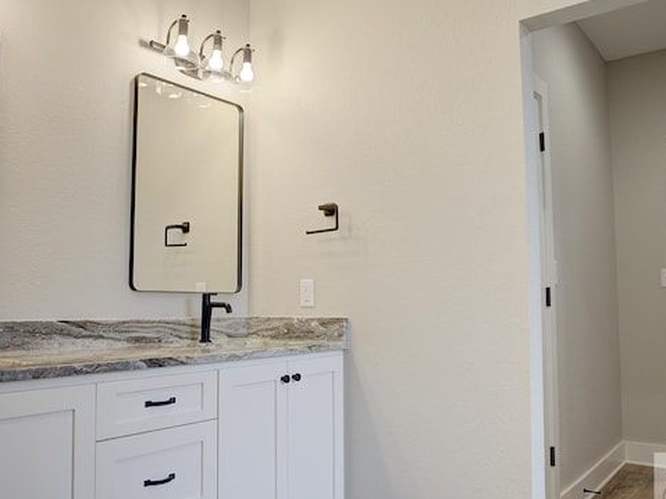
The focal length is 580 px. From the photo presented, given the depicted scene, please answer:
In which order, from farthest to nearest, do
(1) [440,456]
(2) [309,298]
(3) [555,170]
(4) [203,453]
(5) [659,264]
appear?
1. (5) [659,264]
2. (3) [555,170]
3. (2) [309,298]
4. (1) [440,456]
5. (4) [203,453]

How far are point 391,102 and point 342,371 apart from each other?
1.15 meters

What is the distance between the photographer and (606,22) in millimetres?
3591

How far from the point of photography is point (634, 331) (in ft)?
13.1

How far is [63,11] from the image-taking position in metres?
2.12

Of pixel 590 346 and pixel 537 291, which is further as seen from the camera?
pixel 590 346

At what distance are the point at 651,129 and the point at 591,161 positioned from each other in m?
0.65

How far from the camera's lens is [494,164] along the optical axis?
2129 millimetres

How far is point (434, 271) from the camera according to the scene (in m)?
2.25

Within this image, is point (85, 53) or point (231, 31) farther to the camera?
point (231, 31)

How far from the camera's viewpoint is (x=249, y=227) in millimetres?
2831

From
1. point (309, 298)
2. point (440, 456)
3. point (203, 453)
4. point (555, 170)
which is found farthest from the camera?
point (555, 170)

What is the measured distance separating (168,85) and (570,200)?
7.43 ft

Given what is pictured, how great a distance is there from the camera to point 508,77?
6.95 ft

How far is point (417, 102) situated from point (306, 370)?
1162 mm

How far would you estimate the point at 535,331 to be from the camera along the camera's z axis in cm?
205

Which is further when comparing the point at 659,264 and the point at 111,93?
the point at 659,264

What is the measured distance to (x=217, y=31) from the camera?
2.68m

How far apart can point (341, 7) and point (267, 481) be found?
2020 mm

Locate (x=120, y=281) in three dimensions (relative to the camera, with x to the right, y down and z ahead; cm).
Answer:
(-83, 13, 224)

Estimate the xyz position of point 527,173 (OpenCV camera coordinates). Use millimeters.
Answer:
(689, -270, 2063)

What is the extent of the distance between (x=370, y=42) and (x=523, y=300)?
4.22ft

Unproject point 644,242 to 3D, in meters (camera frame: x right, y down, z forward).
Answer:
(2.12, -0.05, 3.99)
